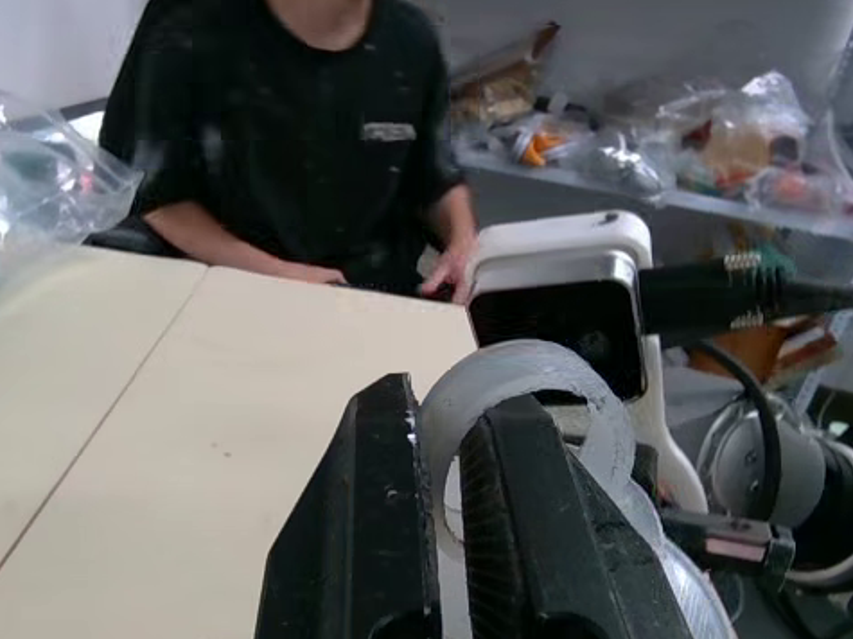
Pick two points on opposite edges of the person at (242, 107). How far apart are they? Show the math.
Real size ≈ 46.6 cm
Opposite edges: (108, 107), (448, 107)
Apparent size = 448 - 108 = 340 px
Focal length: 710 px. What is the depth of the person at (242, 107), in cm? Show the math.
Depth = focal length * real size / apparent size = 710 * 46.6 / 340 = 97.3 cm
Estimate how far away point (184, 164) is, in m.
0.905
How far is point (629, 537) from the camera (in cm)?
6.8
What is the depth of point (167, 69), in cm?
86.3
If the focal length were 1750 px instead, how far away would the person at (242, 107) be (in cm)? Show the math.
Depth = focal length * real size / apparent size = 1750 * 46.6 / 340 = 239.9 cm
